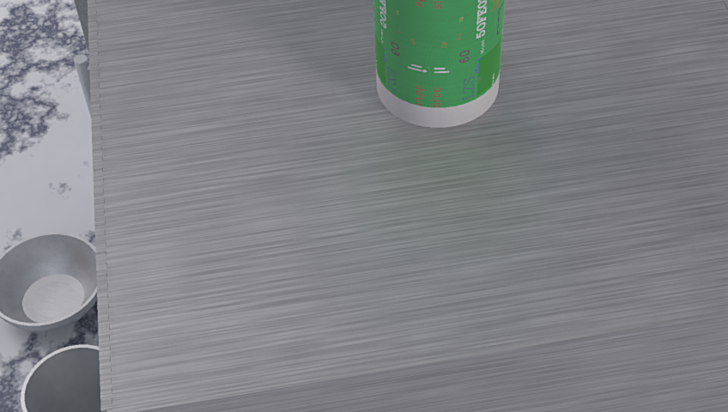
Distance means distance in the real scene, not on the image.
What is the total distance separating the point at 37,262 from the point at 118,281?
25.93 inches

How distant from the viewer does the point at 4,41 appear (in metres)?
1.45

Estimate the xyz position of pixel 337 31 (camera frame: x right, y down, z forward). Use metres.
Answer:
(-0.015, -0.101, 0.693)

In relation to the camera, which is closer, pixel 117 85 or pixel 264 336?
pixel 264 336

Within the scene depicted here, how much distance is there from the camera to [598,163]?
620 millimetres

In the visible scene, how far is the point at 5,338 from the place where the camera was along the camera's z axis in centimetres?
116.4

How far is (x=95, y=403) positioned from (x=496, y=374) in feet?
1.99

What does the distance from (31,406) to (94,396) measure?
0.07 m

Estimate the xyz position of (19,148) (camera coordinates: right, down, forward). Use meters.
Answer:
(-0.382, -0.064, 1.329)

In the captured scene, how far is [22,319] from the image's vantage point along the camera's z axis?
1.17 metres

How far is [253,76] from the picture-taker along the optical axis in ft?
2.20

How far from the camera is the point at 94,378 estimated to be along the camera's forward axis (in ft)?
3.46

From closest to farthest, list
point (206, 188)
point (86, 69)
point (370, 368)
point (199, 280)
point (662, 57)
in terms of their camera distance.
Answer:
point (370, 368) < point (199, 280) < point (206, 188) < point (662, 57) < point (86, 69)

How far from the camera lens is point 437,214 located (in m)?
0.60

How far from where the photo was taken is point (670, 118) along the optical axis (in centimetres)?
63.9

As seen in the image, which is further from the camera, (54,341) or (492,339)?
(54,341)

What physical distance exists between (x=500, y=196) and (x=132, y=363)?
0.655ft
